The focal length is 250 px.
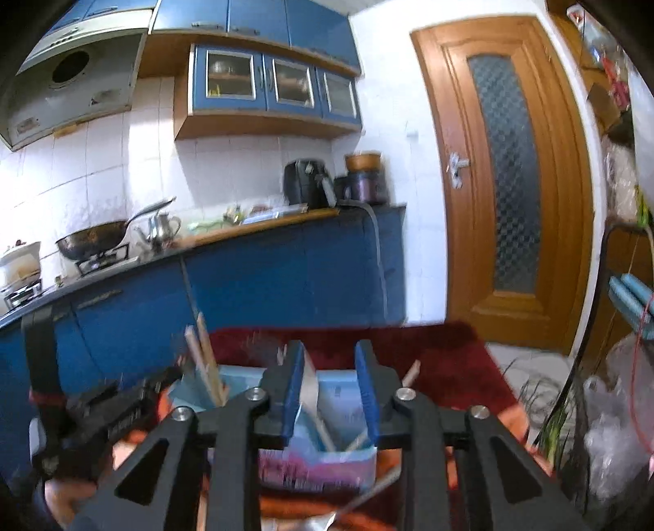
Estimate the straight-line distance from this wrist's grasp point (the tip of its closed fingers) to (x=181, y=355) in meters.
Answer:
0.17

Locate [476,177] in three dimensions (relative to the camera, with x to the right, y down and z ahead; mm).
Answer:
(737, -527, 1001)

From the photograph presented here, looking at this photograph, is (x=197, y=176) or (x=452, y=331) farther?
(x=197, y=176)

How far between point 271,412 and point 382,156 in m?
1.62

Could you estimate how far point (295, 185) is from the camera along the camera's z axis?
1.18 m

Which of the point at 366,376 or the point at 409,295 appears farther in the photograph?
the point at 409,295

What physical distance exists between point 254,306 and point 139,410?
2.430 feet

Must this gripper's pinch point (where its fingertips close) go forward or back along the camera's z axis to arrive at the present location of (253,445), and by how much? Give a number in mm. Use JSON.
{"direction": "back", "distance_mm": 68}

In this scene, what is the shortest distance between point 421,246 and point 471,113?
0.85 metres

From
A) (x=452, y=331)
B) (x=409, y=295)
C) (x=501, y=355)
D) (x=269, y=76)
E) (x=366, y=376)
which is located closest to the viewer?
(x=366, y=376)

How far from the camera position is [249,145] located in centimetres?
121.5

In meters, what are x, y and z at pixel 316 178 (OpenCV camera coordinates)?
(-0.058, -0.522, 1.171)

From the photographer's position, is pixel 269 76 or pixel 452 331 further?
pixel 269 76

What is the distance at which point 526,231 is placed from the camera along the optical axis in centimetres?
93.0

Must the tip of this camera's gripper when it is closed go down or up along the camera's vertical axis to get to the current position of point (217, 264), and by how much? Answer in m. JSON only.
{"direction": "up", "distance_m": 0.095}

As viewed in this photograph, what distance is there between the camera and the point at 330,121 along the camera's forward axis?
3.972 feet

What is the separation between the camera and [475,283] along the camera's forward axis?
1.19 m

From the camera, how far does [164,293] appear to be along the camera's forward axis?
0.62 m

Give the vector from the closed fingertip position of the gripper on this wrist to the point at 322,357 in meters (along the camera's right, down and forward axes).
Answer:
(-0.010, 0.087, 0.276)

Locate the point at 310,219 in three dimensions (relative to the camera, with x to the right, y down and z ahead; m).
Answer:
(-0.069, -0.246, 0.946)

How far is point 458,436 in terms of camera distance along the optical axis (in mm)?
64

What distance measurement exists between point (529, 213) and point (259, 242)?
4.039ft

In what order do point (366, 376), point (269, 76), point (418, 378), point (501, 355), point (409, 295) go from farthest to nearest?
1. point (409, 295)
2. point (501, 355)
3. point (269, 76)
4. point (418, 378)
5. point (366, 376)

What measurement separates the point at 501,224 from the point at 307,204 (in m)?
0.98

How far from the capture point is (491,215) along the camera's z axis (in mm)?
1022

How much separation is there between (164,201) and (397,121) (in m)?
1.32

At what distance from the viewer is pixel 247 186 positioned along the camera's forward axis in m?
1.26
